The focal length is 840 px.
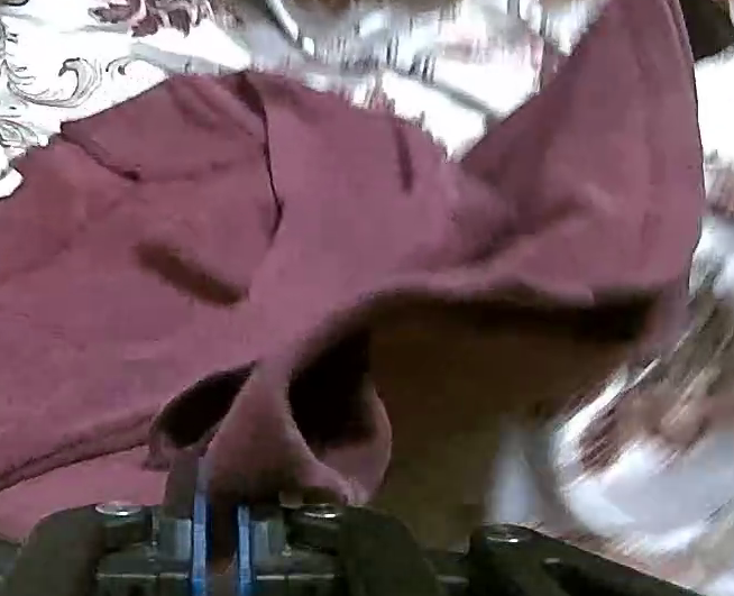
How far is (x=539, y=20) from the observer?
59.0cm

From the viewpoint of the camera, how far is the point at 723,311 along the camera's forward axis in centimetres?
38.7

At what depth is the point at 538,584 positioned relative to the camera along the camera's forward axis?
87mm

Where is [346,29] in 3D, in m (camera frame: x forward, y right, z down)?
(0.711, -0.014, -0.233)

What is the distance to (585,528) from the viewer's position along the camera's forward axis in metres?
0.310

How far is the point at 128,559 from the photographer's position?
0.100 m

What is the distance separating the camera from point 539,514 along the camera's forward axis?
321 millimetres

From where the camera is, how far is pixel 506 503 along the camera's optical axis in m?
0.330

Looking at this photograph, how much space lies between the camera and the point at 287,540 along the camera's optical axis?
11.2 cm

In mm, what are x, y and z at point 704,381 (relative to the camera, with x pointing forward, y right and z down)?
(358, 153, 37)

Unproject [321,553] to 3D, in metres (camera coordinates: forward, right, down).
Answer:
(0.108, -0.005, 0.034)

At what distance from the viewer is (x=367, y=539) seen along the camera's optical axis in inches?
4.04
